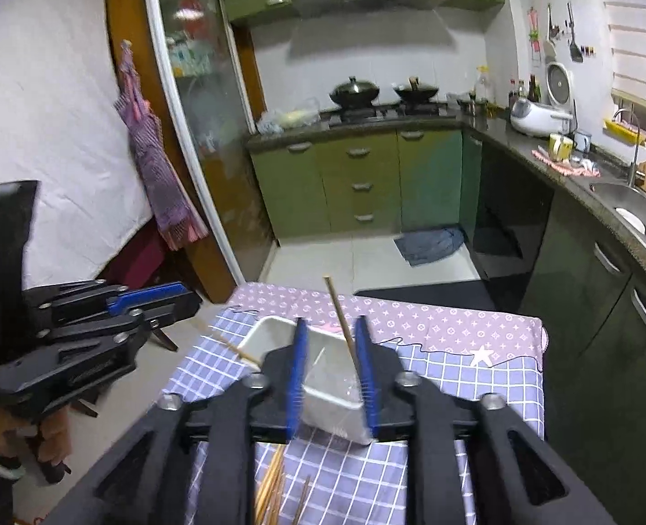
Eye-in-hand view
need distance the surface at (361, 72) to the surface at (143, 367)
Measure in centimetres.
238.2 centimetres
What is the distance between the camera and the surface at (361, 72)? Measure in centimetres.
163.2 centimetres
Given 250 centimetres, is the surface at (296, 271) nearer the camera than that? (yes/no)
yes
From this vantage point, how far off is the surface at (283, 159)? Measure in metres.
1.580 metres
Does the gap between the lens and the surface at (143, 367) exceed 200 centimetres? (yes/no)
no
